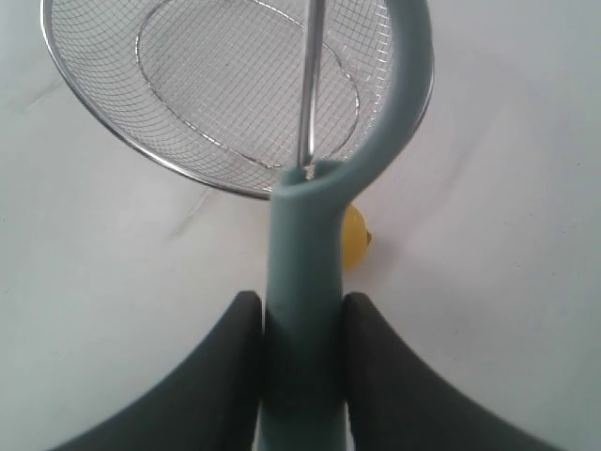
Q: For this image, determine the depth of point (272,60). (in meters)
A: 0.399 m
Q: what depth is point (448,332) at
(in meters)
A: 0.320 m
Q: Give me the range from the camera to point (485,63). (in meters)
A: 0.382 m
Q: Camera-to-point (391,179) range (meters)?
A: 0.358 m
Q: Depth estimate for point (138,234), please. (in meters)
A: 0.362 m
Q: Depth comparison between point (470,412) and point (52,263): which is farther?
A: point (52,263)
